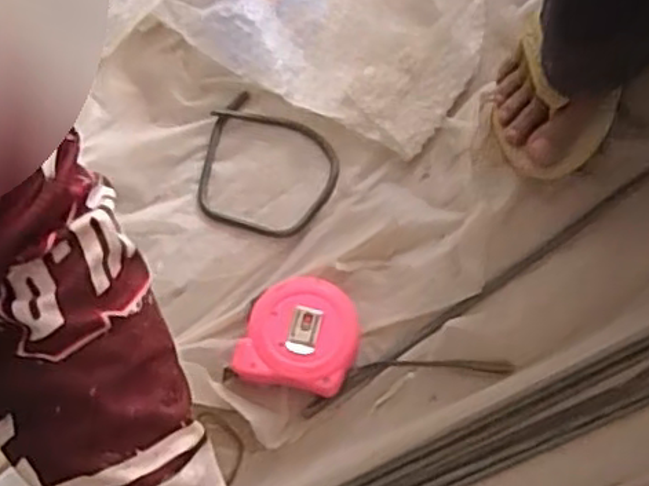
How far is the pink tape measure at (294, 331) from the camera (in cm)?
59.9
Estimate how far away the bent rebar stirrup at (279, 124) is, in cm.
65.4
